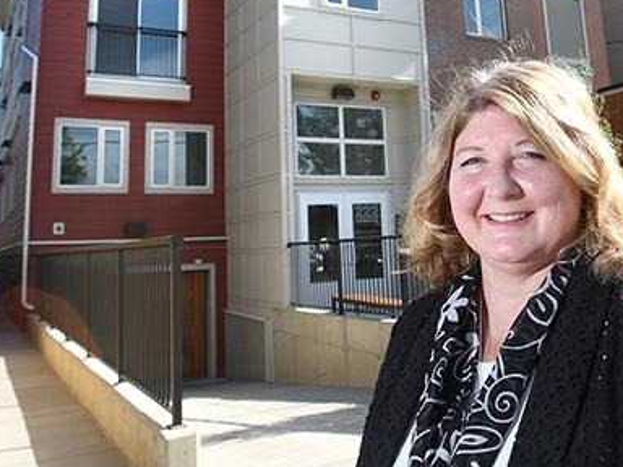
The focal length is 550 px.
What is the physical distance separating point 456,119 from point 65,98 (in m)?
12.2

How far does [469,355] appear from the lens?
4.47ft

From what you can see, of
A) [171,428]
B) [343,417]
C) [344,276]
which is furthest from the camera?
[344,276]

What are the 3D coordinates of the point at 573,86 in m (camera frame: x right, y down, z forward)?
(0.66, -0.37, 1.30)

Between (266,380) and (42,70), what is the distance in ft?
25.2

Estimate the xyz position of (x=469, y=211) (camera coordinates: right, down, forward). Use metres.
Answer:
(0.40, -0.05, 1.33)

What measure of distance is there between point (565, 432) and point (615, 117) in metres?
14.8

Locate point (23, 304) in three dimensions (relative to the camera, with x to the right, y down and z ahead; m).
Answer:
(-5.82, 1.45, 12.30)

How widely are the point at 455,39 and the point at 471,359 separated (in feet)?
39.9

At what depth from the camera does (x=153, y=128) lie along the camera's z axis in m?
12.5

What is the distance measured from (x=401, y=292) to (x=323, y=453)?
335 cm

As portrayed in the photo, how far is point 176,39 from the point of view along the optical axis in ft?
41.9

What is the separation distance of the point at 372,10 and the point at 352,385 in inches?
294

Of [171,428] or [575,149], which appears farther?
[171,428]

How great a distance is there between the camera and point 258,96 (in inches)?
442

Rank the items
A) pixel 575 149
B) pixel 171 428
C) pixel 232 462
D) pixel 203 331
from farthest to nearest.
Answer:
pixel 203 331, pixel 232 462, pixel 171 428, pixel 575 149

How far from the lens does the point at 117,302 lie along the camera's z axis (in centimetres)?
523

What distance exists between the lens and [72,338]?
7.79 m

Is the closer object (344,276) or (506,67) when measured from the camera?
(506,67)

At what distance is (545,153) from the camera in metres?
1.20

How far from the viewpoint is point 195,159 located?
12.8m

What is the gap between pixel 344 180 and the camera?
36.3ft

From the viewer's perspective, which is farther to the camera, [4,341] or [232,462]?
[4,341]
